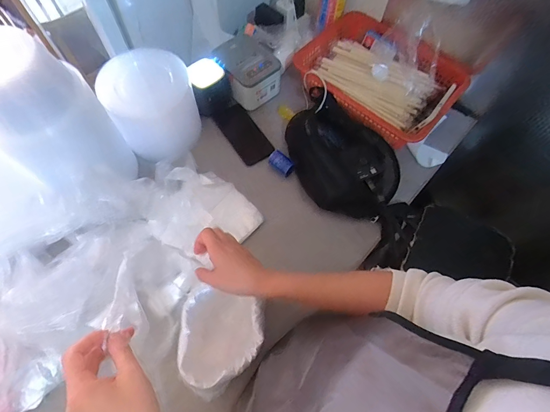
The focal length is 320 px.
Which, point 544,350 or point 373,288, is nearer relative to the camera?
point 544,350

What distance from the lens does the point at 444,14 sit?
2.146ft

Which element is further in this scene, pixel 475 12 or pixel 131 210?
pixel 475 12

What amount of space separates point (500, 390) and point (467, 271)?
0.944 metres

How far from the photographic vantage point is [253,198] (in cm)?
68.5

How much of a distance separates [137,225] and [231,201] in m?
0.177

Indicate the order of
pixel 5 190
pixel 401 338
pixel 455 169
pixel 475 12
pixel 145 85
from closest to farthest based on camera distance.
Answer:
pixel 401 338, pixel 5 190, pixel 145 85, pixel 475 12, pixel 455 169

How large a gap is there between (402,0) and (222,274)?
2.259 ft

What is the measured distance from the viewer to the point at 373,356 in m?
0.273

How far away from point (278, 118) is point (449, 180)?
692 millimetres

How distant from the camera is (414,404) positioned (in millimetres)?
230

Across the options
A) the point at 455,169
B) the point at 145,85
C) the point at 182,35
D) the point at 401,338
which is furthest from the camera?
the point at 455,169

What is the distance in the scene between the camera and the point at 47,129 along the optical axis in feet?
1.606

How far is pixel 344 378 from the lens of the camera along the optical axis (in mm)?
280

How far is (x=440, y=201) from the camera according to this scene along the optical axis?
1.175 metres

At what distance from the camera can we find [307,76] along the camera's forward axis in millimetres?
712

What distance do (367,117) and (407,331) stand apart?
0.500m

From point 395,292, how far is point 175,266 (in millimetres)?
328

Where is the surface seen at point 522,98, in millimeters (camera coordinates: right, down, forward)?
(526, -229, 685)

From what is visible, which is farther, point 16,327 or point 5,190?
point 5,190

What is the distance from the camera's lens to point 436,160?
2.352 feet

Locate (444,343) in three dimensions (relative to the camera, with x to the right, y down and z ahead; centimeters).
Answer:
(13.5, 11.0, 25.7)

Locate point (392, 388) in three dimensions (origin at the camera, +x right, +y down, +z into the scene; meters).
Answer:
(0.090, 0.139, 0.247)
